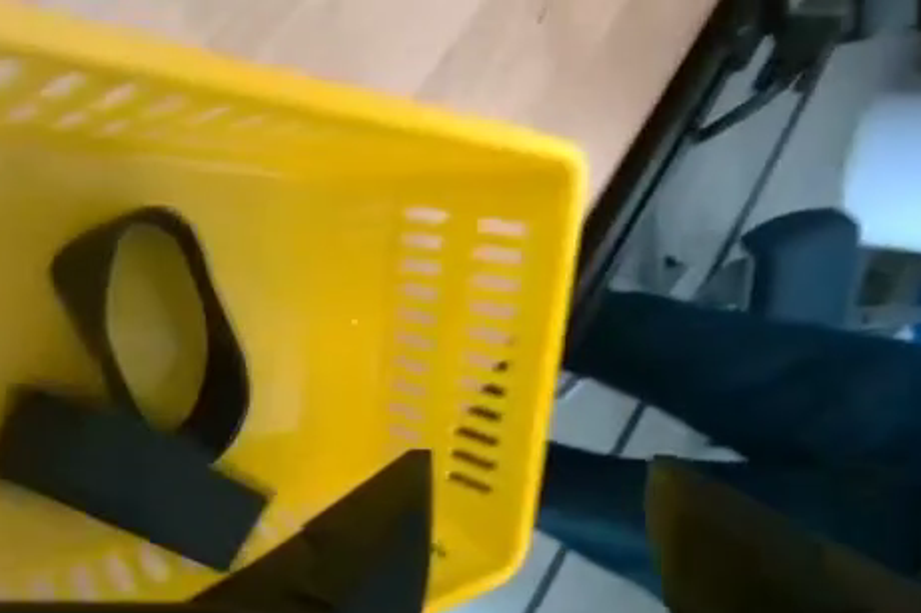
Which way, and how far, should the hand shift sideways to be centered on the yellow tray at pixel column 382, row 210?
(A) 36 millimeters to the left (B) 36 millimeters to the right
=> A
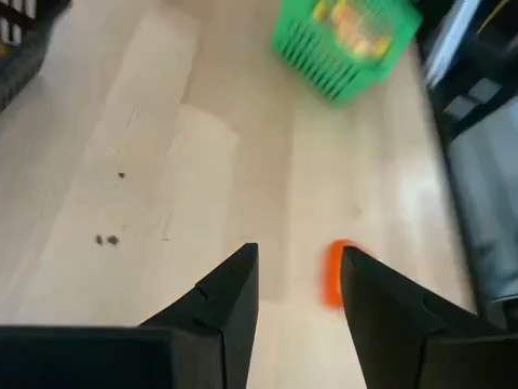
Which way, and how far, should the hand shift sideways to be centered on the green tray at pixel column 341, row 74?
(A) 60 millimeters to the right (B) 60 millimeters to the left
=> A
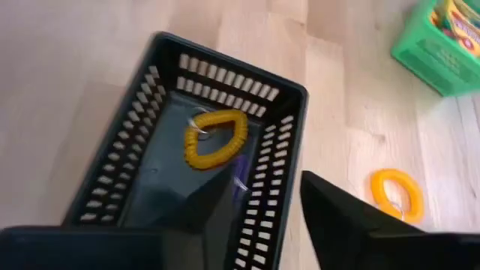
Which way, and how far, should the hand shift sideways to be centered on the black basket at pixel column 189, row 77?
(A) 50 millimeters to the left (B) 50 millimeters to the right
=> A
